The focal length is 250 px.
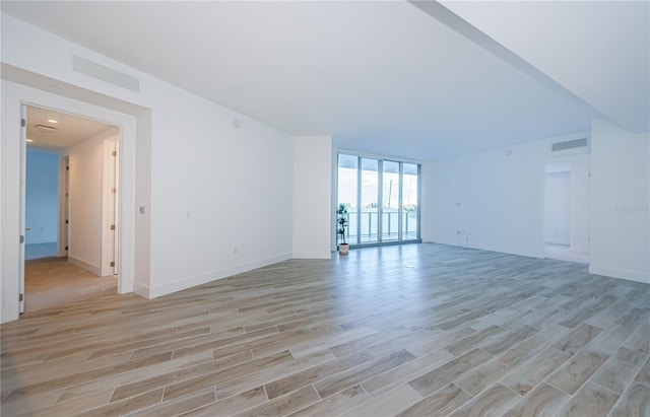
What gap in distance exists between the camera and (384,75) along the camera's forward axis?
3.23 meters

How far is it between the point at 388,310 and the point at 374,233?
226 inches

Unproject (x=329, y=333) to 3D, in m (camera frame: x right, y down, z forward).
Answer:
(0.05, 1.24, 2.49)

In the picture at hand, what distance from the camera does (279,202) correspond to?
5695 millimetres

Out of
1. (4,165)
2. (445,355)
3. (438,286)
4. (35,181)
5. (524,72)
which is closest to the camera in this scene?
(445,355)

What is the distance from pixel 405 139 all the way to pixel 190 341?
5950 mm

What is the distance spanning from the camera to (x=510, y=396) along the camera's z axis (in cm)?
168

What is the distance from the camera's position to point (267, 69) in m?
3.13

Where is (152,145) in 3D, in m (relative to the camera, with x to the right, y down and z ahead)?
(-2.35, -0.86, 3.43)

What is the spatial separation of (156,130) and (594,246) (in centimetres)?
790

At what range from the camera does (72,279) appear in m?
4.27

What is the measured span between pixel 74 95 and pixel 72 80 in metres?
0.41

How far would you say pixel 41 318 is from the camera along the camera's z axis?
2775mm

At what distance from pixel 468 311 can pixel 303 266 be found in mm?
3147

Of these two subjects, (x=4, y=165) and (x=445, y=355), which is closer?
(x=445, y=355)

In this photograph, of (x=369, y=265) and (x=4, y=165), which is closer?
(x=4, y=165)

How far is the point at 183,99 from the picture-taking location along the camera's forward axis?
3740 millimetres

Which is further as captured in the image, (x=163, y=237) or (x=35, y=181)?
(x=35, y=181)

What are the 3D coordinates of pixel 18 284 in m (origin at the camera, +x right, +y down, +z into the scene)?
(-3.42, 0.85, 2.81)

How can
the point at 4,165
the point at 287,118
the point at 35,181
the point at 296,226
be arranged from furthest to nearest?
the point at 35,181 → the point at 296,226 → the point at 287,118 → the point at 4,165

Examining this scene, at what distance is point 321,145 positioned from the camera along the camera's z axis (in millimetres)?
6086

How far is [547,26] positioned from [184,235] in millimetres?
4533

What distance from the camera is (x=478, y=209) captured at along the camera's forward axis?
308 inches
